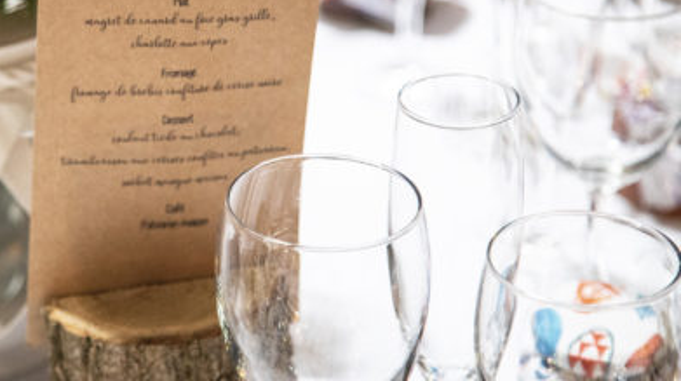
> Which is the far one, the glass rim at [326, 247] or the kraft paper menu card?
The kraft paper menu card lies farther out.
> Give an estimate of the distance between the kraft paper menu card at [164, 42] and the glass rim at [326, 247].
It comes to 12.9cm.
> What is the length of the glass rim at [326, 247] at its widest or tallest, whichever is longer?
My estimate is 6.8cm.
